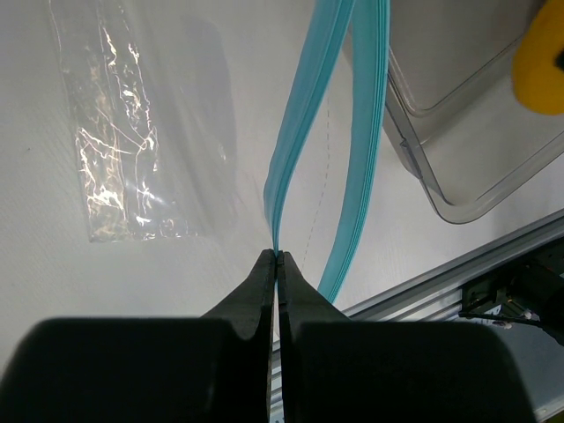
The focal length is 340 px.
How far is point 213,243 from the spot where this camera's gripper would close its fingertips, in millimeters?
201

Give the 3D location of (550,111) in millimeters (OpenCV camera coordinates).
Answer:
(163, -63, 208)

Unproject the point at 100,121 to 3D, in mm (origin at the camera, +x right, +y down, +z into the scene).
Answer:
(-141, -72, 263)

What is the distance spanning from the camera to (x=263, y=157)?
0.315m

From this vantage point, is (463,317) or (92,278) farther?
(463,317)

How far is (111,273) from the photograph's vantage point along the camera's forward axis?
1.043 feet

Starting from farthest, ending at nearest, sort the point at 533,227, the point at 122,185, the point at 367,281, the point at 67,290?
the point at 533,227 → the point at 367,281 → the point at 67,290 → the point at 122,185

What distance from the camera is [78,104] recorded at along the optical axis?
25.3 centimetres

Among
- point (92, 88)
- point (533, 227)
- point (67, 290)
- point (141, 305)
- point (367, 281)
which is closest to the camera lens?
point (92, 88)

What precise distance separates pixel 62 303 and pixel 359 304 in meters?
0.330

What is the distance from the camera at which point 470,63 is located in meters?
0.342

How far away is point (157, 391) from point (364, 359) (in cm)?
1.8

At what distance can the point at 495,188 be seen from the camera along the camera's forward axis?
0.309m

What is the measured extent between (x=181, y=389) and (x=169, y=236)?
1.010 ft

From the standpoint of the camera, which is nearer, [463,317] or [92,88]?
[92,88]

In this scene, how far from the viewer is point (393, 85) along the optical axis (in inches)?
12.79

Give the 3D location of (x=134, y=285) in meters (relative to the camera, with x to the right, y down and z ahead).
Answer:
(-0.144, 0.068, 0.330)

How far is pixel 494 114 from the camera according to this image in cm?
38.0

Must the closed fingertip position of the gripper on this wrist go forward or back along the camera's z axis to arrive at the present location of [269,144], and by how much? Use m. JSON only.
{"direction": "forward", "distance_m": 0.163}

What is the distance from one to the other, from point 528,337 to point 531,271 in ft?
0.634

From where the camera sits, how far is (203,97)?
279mm

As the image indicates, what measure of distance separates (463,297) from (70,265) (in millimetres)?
497

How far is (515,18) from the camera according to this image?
13.24 inches

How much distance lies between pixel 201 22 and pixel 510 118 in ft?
1.148

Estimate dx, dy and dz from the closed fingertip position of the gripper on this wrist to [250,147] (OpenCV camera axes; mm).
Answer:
(-27, -80, 160)

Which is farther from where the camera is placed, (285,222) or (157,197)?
(285,222)

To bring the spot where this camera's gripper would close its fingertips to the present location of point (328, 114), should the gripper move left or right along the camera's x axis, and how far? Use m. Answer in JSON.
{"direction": "right", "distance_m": 0.044}
